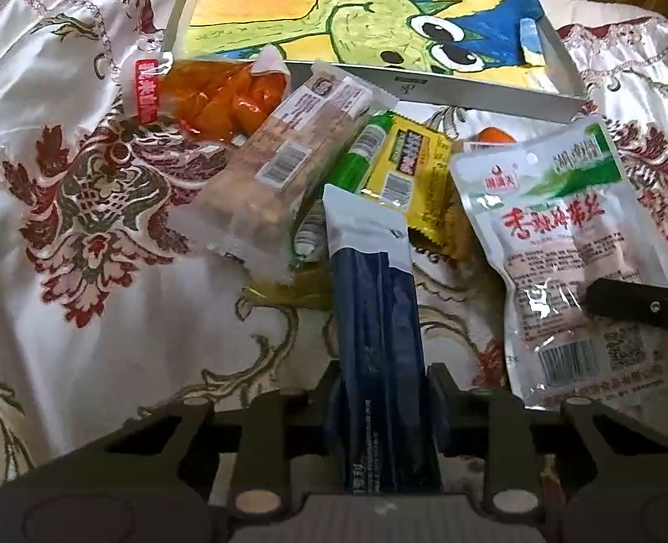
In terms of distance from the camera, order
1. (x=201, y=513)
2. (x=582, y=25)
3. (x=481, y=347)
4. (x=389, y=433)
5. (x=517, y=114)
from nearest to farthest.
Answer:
1. (x=201, y=513)
2. (x=389, y=433)
3. (x=481, y=347)
4. (x=517, y=114)
5. (x=582, y=25)

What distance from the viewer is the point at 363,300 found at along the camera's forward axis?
154 mm

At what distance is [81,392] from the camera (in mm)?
150

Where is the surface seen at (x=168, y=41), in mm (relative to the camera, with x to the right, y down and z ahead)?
(-128, -168, 279)

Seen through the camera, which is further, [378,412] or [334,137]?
[334,137]

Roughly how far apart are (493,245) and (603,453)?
147mm

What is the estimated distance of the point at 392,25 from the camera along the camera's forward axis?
1.165 feet

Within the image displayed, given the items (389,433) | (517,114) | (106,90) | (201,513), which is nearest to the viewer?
(201,513)

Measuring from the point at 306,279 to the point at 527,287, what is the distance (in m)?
0.101

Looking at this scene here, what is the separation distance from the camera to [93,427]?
14.1 centimetres

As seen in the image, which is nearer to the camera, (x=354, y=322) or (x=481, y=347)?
(x=354, y=322)

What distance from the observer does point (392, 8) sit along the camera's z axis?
368 mm

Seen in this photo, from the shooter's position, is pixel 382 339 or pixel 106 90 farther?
pixel 106 90

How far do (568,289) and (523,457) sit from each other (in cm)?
14.1

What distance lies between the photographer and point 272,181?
18.7 cm

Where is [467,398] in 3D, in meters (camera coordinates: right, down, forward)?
(0.033, 0.032, 0.103)

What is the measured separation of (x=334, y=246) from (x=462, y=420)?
3.56 inches

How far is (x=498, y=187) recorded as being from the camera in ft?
0.699

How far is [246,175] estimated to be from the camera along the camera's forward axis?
18.6cm

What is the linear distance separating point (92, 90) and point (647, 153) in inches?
18.10

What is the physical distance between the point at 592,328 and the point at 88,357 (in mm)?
219

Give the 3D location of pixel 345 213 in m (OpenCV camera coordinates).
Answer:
(0.004, -0.024, 0.180)

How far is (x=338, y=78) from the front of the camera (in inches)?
9.61
